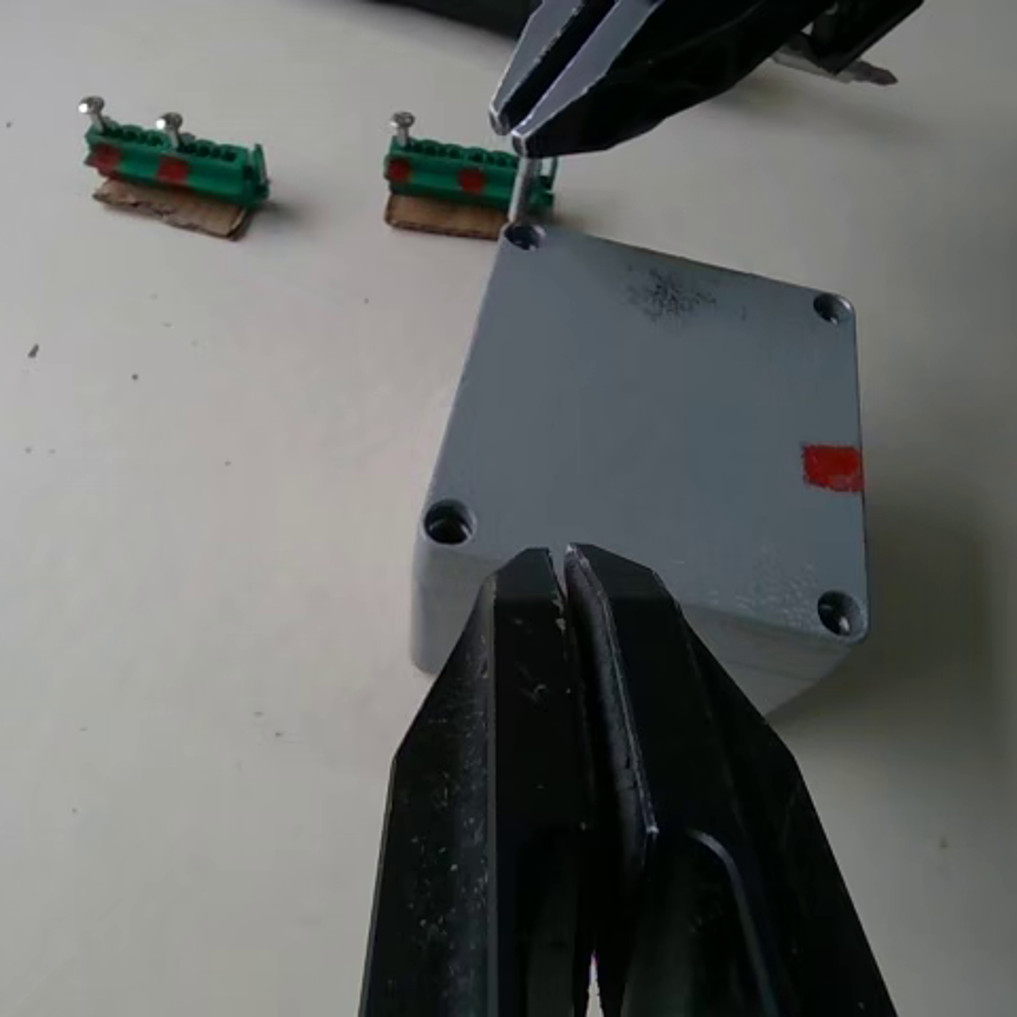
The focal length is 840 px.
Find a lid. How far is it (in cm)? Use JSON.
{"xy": [672, 424], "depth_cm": 14.6}
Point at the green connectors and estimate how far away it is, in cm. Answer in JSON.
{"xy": [168, 168], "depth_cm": 22.6}
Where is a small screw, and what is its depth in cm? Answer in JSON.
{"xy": [524, 191], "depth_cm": 20.3}
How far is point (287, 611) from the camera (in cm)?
18.0
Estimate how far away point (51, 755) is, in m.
0.160
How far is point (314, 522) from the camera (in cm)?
19.2
